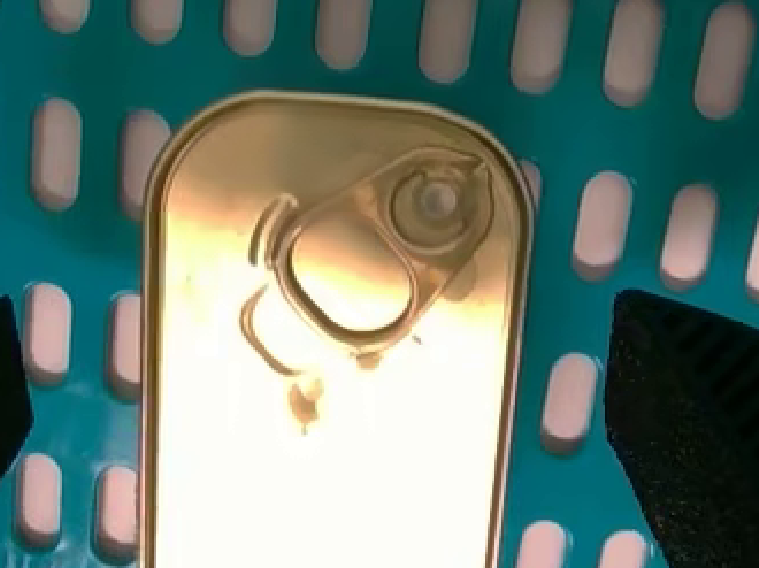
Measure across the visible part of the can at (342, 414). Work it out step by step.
True size ≈ 5.6 cm
Edges: (144, 396), (508, 430)
Size in the image = √((508 - 144)² + (430 - 396)²) = 366 px
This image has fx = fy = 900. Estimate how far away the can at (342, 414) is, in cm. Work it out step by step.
Depth = focal length × true size / size in the image = 900 × 5.6 / 366 = 13.8 cm
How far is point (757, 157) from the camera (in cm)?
17.7
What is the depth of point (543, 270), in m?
0.18
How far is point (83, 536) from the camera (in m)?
0.20
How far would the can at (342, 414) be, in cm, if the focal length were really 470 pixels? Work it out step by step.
Depth = focal length × true size / size in the image = 470 × 5.6 / 366 = 7.2 cm
